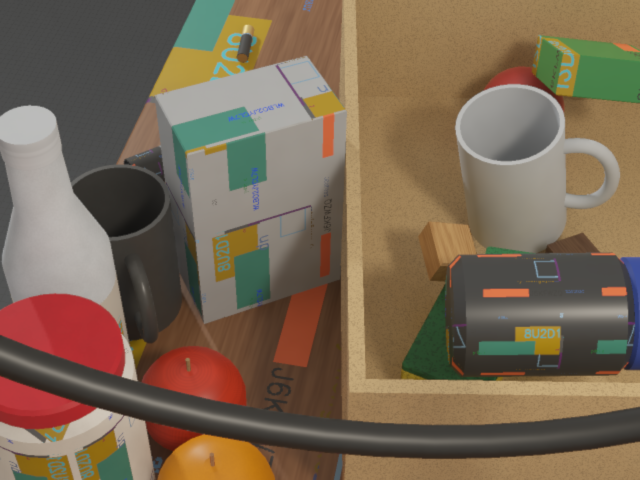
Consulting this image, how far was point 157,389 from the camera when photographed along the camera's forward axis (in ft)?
1.027

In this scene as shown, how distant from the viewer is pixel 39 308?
1.811ft

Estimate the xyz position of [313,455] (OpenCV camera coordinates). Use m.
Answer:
(-0.004, 0.135, 0.669)

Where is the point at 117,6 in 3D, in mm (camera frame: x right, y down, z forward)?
(-404, -466, 2126)

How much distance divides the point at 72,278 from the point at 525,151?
0.363m

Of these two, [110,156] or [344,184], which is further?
[110,156]

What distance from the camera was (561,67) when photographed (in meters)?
0.746

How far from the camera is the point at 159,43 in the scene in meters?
2.042

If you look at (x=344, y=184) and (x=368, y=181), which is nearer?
(x=344, y=184)

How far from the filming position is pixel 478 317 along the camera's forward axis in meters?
0.587

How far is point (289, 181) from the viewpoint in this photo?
2.226 feet

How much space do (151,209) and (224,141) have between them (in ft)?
0.373

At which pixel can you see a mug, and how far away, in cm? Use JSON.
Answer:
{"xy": [527, 186], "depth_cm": 71.3}

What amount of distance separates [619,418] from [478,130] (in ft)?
1.486

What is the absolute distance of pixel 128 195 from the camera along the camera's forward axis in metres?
0.723

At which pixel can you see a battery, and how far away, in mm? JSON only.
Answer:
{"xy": [245, 43], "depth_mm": 950}

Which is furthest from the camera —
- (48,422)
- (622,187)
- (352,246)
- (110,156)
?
(110,156)

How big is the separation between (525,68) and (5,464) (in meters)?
0.498

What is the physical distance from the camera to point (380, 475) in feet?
2.005
